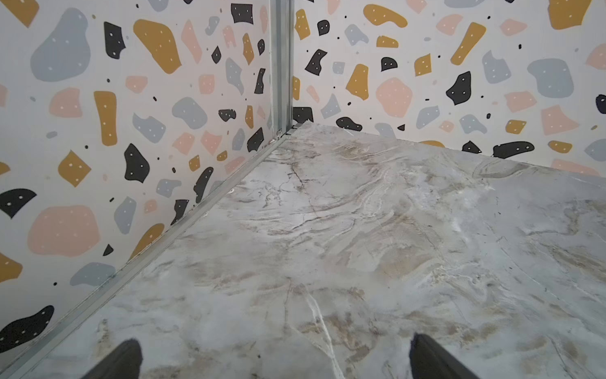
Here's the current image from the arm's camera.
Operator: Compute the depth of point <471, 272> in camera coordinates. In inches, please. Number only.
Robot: 10.5
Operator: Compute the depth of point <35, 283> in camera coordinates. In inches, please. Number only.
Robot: 8.8
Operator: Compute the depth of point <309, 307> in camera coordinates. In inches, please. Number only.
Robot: 9.0
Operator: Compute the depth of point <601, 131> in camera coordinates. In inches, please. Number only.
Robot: 16.2
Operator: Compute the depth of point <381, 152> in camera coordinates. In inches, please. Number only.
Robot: 17.7
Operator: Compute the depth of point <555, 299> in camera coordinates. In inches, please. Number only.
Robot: 9.9
